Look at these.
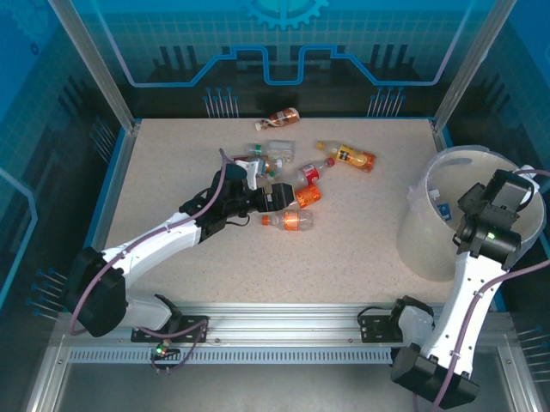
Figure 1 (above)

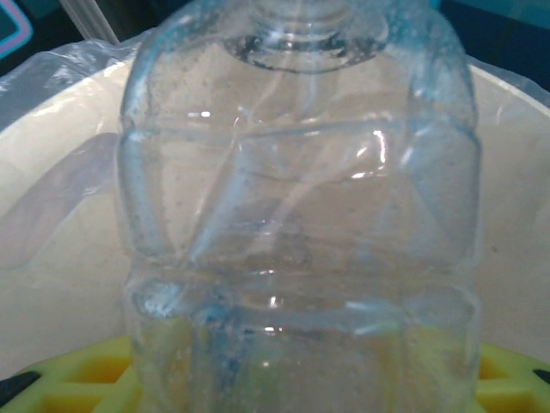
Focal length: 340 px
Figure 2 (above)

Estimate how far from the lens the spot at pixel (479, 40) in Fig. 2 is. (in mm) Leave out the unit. 160
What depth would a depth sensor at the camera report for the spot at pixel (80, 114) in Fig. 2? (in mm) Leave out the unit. 161
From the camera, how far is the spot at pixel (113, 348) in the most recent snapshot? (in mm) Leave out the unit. 70
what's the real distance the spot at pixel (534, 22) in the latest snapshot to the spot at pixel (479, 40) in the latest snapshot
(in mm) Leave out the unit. 22
